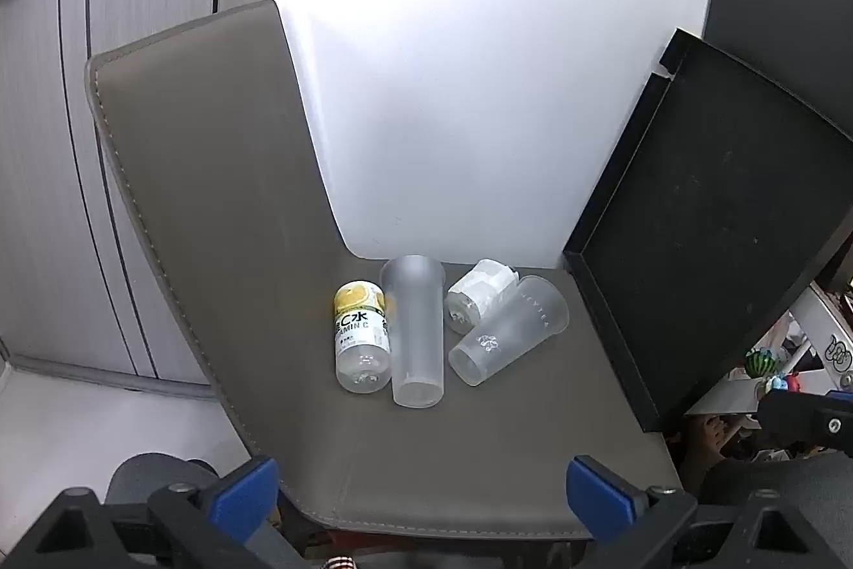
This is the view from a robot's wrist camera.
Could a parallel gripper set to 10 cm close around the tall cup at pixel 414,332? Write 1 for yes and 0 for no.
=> 1
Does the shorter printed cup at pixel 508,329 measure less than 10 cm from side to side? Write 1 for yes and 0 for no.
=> 1
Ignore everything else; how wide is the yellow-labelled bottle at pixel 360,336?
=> For the yellow-labelled bottle at pixel 360,336, the width is 5.8 cm.
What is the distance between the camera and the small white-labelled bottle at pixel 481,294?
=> The range from the camera to the small white-labelled bottle at pixel 481,294 is 57.8 cm.
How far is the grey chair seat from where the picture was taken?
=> Relative to the camera, the grey chair seat sits at a depth of 46.6 cm.
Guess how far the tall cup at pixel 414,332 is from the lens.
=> From the lens, the tall cup at pixel 414,332 is about 53.2 cm away.
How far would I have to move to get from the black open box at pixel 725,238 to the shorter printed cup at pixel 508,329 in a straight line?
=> The vector from the black open box to the shorter printed cup at pixel 508,329 has a length of 27.3 cm.
